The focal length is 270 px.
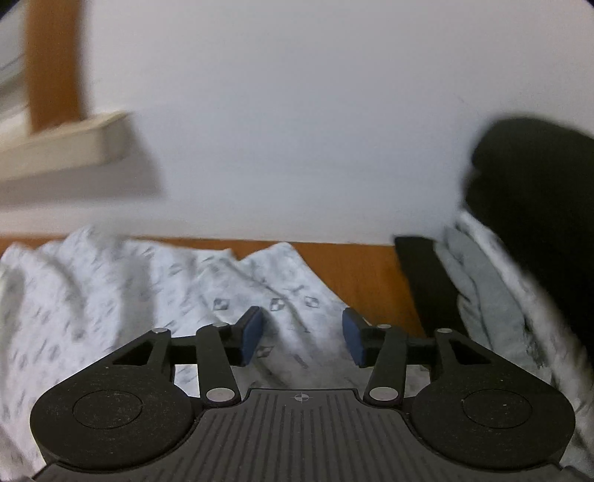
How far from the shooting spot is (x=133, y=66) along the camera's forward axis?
12.5 cm

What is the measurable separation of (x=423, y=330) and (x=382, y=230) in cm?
9.1

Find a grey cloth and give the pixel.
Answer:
(479, 289)

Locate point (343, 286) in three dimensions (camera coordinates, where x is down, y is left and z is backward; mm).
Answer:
(27, -28, -192)

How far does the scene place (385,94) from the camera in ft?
0.51

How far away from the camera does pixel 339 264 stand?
0.21m

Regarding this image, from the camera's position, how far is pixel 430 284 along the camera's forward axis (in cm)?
18.1

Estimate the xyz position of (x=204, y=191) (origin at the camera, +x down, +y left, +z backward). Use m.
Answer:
(-0.039, 0.070, -0.188)

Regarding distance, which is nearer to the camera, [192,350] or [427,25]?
[192,350]

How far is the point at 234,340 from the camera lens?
93 millimetres

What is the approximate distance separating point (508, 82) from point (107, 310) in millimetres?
336

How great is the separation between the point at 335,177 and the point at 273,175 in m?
0.04

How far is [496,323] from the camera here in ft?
0.45

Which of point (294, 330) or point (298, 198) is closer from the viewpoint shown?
point (294, 330)

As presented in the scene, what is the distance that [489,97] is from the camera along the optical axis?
0.15 metres

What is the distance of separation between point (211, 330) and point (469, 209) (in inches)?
8.08

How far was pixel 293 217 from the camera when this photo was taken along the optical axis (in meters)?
0.21

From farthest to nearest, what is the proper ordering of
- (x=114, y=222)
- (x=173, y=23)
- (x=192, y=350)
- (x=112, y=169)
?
(x=114, y=222) → (x=112, y=169) → (x=173, y=23) → (x=192, y=350)
